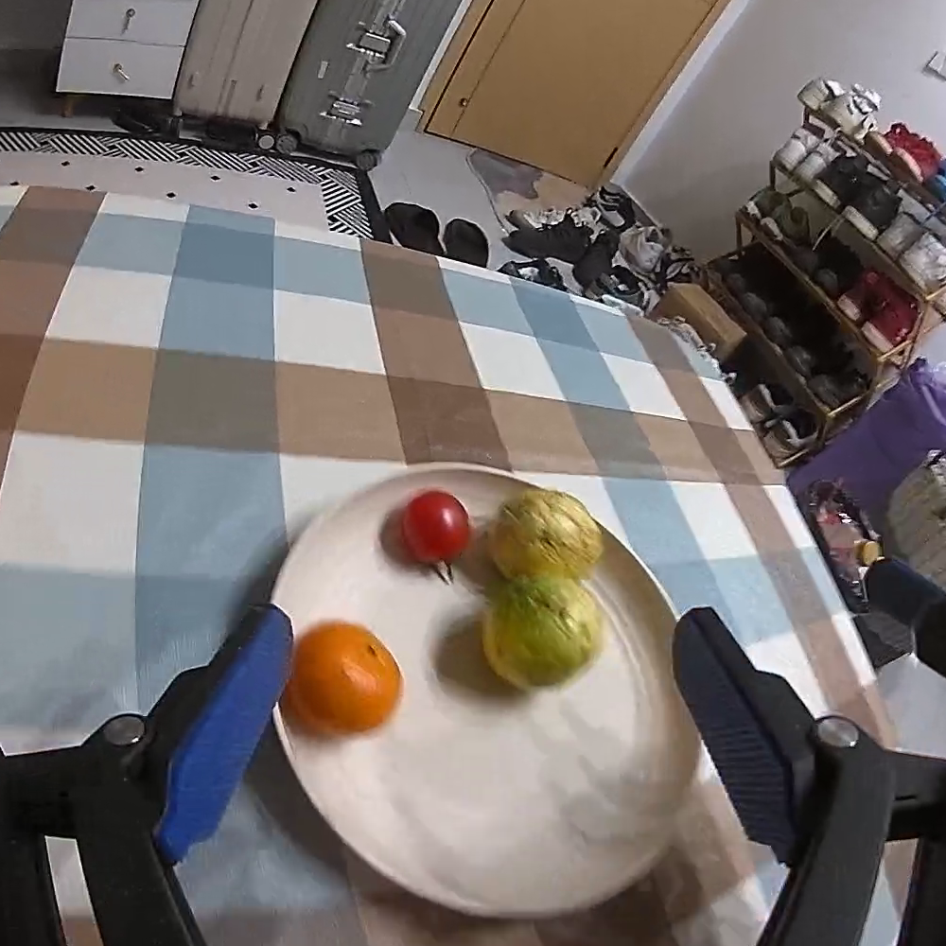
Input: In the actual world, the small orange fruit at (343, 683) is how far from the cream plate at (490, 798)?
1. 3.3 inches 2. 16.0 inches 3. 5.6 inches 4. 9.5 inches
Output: 1
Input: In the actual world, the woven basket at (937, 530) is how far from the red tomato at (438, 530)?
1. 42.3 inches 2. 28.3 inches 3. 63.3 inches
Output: 1
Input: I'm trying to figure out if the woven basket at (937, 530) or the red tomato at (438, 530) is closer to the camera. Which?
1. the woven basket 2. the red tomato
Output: 2
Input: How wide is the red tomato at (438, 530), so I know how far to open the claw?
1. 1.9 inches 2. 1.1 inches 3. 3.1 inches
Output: 2
